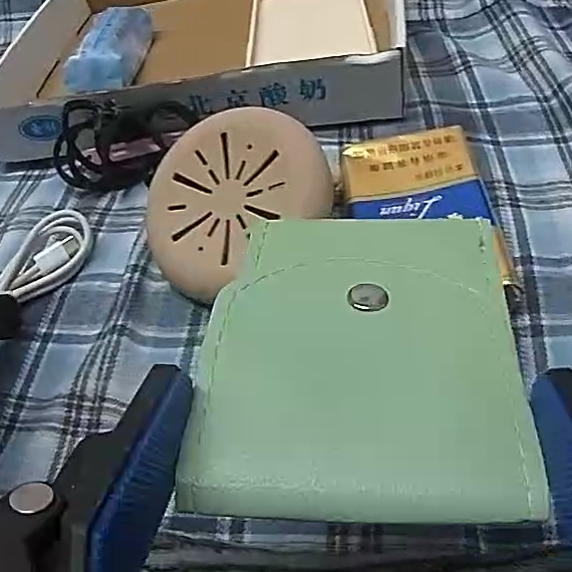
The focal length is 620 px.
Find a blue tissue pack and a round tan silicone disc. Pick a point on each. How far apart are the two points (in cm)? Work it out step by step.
Blue tissue pack: pixel (115, 45), depth: about 34.1 cm
Round tan silicone disc: pixel (244, 168), depth: about 23.9 cm
Difference across the image: about 13.0 cm
Depth difference = 34.1 - 23.9 = 10.2 cm
Distance = sqrt(difference across the image^2 + depth difference^2) = sqrt(13.0^2 + 10.2^2) = 16.5 cm
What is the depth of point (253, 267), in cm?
15.6
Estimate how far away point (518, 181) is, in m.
0.263
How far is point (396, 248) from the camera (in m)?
0.161
